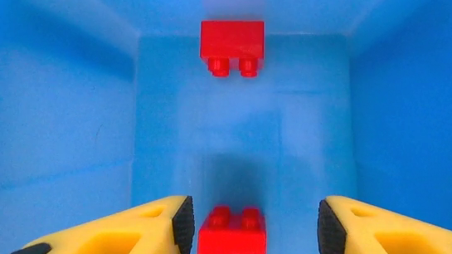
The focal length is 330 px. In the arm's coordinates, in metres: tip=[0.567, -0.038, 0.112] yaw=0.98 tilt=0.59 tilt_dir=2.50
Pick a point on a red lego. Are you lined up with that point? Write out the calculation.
Red lego: at (232, 241)
Going straight down, the gripper lands at: (252, 176)
Gap right in the picture ≈ -0.010 m
Gap up in the picture ≈ -0.025 m
Picture right, in the arm's axes = (cos(yaw), sin(yaw)) = (cos(0.98), sin(0.98)) = (0.557, 0.830)
Picture up, in the arm's axes = (-sin(yaw), cos(yaw)) = (-0.830, 0.557)
Move = gap right · picture right + gap up · picture up = -0.010 · (0.557, 0.830) + (-0.025) · (-0.830, 0.557) = (0.015, -0.022) m
Goal = tip + move = (0.567, -0.038) + (0.015, -0.022) = (0.582, -0.060) m
Length of the move = √(0.015² + (-0.022)²) = 0.027 m
Lined up (within 0.02 m)? 0.027 ≥ 0.02, so no
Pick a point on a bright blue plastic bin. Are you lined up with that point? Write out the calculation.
Bright blue plastic bin: at (383, 101)
Going straight down, the gripper lands at: (252, 176)
Gap right in the picture ≈ 0.058 m
Gap up in the picture ≈ 0.036 m
Picture right, in the arm's axes = (cos(yaw), sin(yaw)) = (cos(0.98), sin(0.98)) = (0.557, 0.830)
Picture up, in the arm's axes = (-sin(yaw), cos(yaw)) = (-0.830, 0.557)
Move = gap right · picture right + gap up · picture up = 0.058 · (0.557, 0.830) + 0.036 · (-0.830, 0.557) = (0.002, 0.068) m
Goal = tip + move = (0.567, -0.038) + (0.002, 0.068) = (0.569, 0.030) m
Length of the move = √(0.002² + 0.068²) = 0.068 m
Lined up (within 0.02 m)? 0.068 ≥ 0.02, so no
